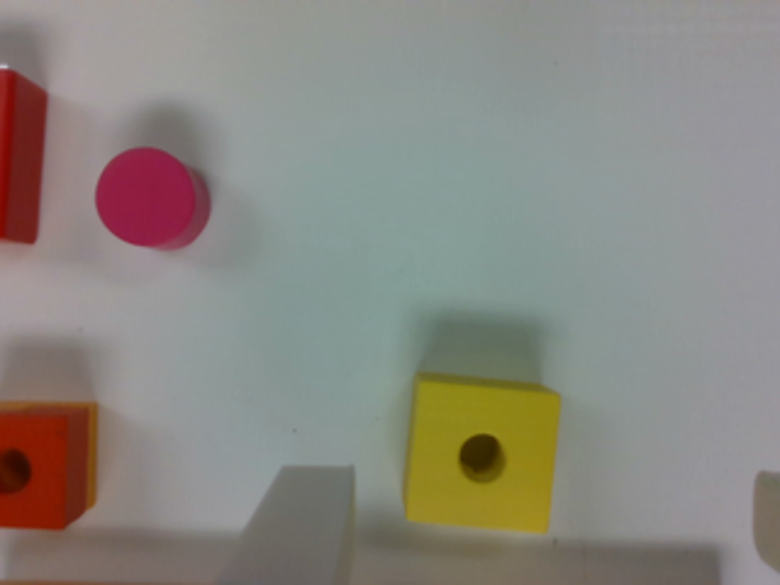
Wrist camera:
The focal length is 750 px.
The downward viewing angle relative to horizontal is 88°.
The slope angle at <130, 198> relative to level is 3°.
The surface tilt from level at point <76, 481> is 89°.
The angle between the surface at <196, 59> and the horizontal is 0°.
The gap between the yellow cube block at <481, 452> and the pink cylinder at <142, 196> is 9.1cm.
